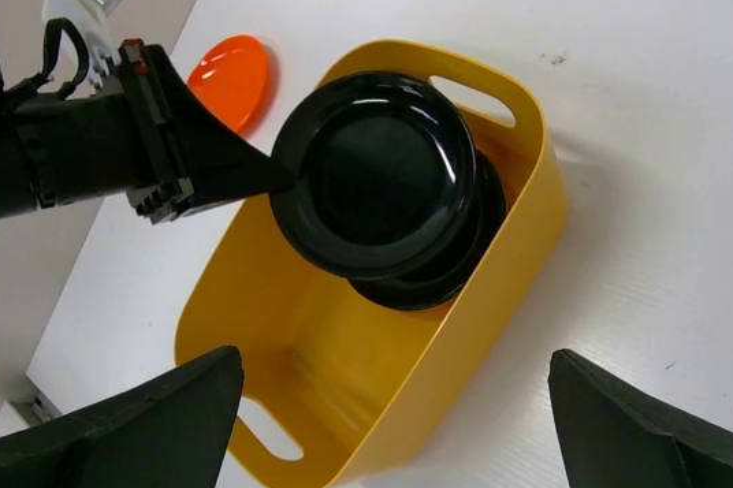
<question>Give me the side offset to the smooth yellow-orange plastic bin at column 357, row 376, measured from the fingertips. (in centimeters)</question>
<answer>left by 4.5cm</answer>
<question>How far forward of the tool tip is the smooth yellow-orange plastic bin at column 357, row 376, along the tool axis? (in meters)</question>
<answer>0.164m</answer>
